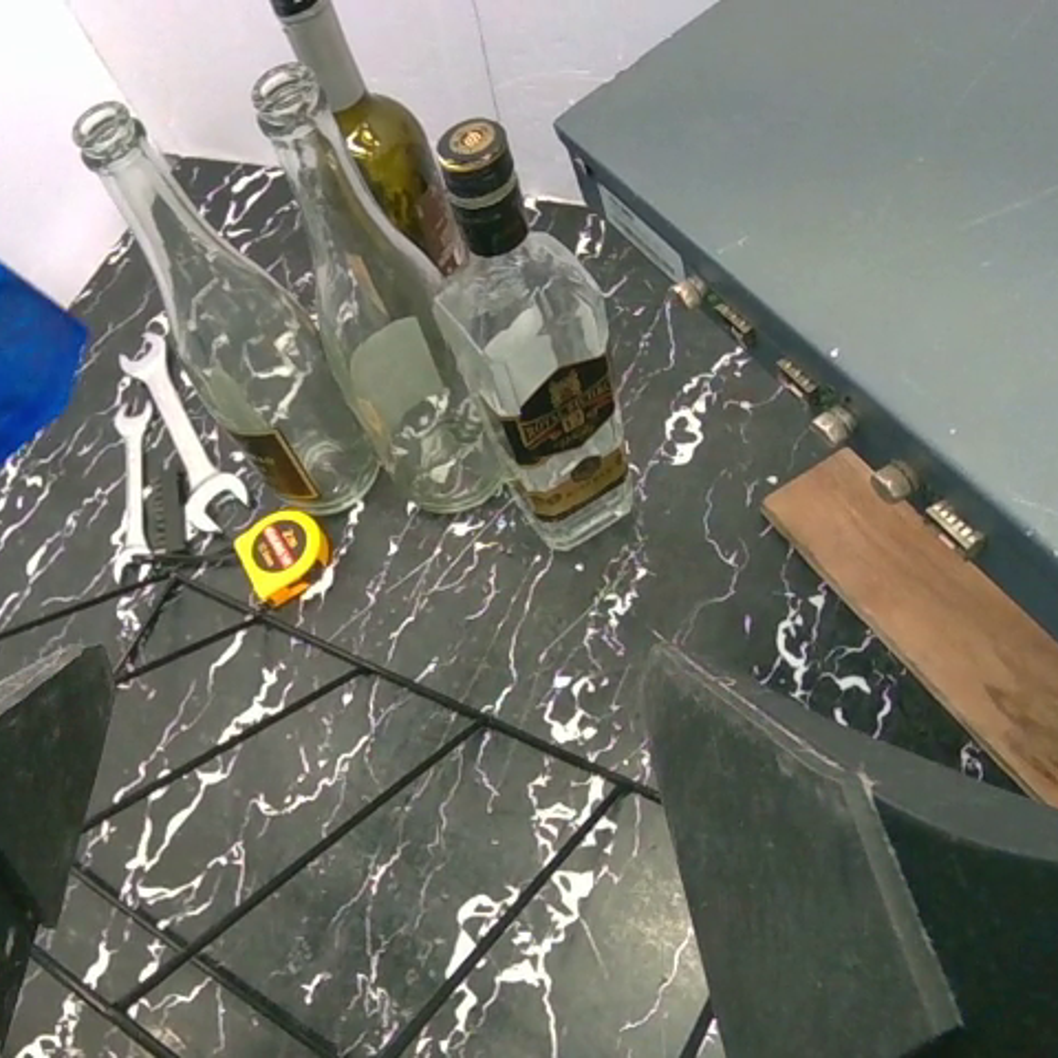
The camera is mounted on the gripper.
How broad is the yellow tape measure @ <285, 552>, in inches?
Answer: About 2.3 in.
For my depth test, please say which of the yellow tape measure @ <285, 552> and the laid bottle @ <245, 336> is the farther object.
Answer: The yellow tape measure.
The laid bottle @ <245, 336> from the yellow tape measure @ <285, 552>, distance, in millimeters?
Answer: About 162 mm.
